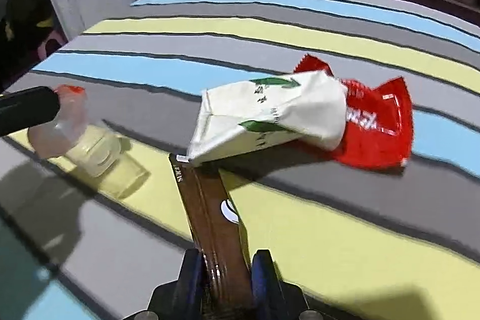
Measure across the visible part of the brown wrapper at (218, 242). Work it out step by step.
Actual span: about 1.8 cm
Endpoints: (196, 247), (240, 238)
Apparent span = sqrt((240 - 196)^2 + (247 - 238)^2) = 45 px
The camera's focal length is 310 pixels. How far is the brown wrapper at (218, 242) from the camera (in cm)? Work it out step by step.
Distance from the camera = focal length * actual span / apparent span = 310 * 1.8 / 45 = 12.4 cm
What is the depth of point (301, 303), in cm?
8.6
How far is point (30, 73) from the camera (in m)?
0.35
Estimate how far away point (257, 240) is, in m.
0.14
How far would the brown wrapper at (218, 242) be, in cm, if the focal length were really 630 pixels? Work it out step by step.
Distance from the camera = focal length * actual span / apparent span = 630 * 1.8 / 45 = 25.2 cm
